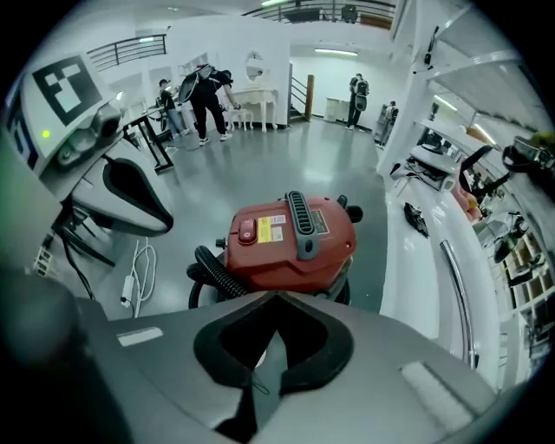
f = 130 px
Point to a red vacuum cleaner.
x=290, y=232

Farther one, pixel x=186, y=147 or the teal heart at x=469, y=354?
Not in frame

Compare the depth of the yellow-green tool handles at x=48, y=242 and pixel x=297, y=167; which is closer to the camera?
Can't see any yellow-green tool handles

